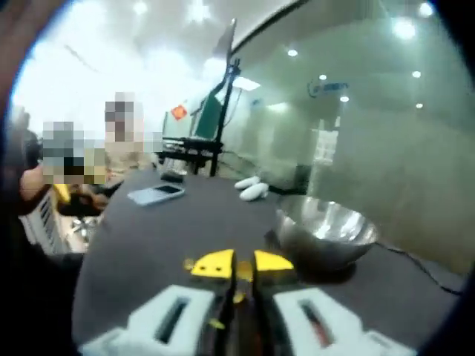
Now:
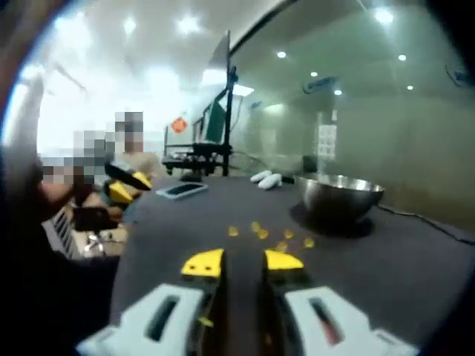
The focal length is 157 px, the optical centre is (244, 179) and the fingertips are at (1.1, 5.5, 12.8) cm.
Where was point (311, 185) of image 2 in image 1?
[287, 226]
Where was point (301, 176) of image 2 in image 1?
[282, 202]
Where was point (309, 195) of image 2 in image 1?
[283, 236]
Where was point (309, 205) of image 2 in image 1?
[283, 246]
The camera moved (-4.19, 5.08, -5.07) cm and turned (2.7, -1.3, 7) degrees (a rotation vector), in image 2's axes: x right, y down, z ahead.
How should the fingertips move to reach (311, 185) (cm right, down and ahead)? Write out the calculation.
In image 1: (287, 226)
Lens distortion: small
Corrected for the turn = (287, 226) rotated by (-2.7, 1.3, -7) degrees = (298, 229)
Shift in y = 229 - 185 = 44 px
Pixels from centre = 229 - 179 = 50 px
Depth = (focal length · move down - pixels from centre · move ahead) / shift = (157 · 5.08 - 50 · (-5.07)) / 44 = (797.56 - (-253.5)) / 44 = 1051.06 / 44 = 23.9 cm
Right of the camera ≈ 10.9 cm
Down from the camera ≈ 1.0 cm
From the fingertips = (right, down, depth) - fingertips = (10.9, 1.0, 23.9) - (1.1, 5.5, 12.8) = (9.8, -4.5, 11.1) cm
Between the fingers? no
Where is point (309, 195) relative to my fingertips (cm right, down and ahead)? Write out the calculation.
In image 1: (283, 236)
Lens distortion: small
Corrected for the turn = (283, 236) rotated by (-2.7, 1.3, -7) degrees = (295, 239)
Shift in y = 239 - 195 = 44 px
Pixels from centre = 239 - 179 = 60 px
Depth = (focal length · move down - pixels from centre · move ahead) / shift = (157 · 5.08 - 60 · (-5.07)) / 44 = (797.56 - (-304.2)) / 44 = 1101.76 / 44 = 25.0 cm
Right of the camera ≈ 11.0 cm
Down from the camera ≈ 2.7 cm
From the fingertips = (right, down, depth) - fingertips = (11.0, 2.7, 25.0) - (1.1, 5.5, 12.8) = (9.9, -2.8, 12.2) cm
Between the fingers? no
